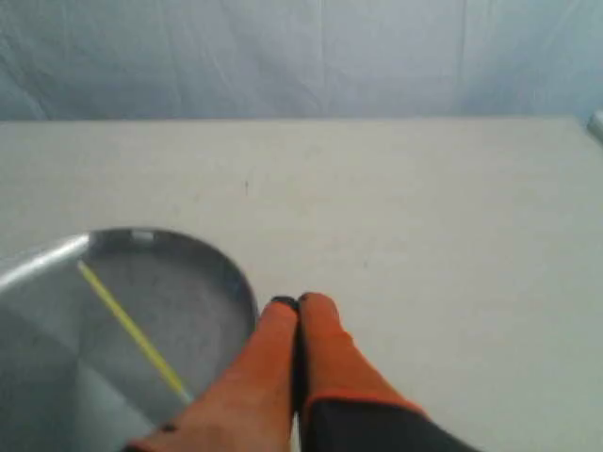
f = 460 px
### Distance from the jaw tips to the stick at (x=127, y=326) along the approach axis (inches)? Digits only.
7.9

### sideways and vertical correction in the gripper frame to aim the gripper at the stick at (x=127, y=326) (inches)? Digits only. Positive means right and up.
-5.0, -5.5

